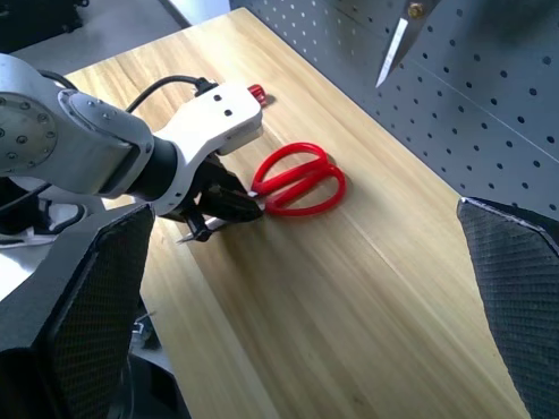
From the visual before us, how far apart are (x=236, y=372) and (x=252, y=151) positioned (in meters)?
0.232

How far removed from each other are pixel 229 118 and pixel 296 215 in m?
0.127

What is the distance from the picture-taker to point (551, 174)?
1.047 ft

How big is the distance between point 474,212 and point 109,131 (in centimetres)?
23.6

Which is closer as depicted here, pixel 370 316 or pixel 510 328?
pixel 510 328

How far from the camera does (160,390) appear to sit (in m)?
0.463

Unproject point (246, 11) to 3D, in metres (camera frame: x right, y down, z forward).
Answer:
(-0.050, -0.300, 0.662)

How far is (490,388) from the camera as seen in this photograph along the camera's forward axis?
0.318m

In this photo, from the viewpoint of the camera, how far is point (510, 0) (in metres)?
0.272

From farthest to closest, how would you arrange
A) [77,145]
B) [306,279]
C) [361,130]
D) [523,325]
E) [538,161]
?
[361,130]
[306,279]
[538,161]
[77,145]
[523,325]

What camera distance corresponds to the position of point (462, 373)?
326 mm

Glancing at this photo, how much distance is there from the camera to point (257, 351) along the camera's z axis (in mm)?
352

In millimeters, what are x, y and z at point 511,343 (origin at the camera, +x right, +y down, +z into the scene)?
(43, 25, 85)

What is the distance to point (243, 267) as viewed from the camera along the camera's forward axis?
0.398 metres

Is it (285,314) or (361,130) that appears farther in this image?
(361,130)

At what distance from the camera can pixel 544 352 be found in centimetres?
7.5

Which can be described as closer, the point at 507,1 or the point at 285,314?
the point at 507,1

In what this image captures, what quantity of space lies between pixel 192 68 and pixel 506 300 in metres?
0.564

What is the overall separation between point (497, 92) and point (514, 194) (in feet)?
0.291

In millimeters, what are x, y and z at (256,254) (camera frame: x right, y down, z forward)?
(-21, 40, 405)

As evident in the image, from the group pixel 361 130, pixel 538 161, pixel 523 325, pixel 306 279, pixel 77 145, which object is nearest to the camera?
pixel 523 325

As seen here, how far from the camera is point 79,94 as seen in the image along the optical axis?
27.0 centimetres

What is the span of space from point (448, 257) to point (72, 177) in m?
0.297
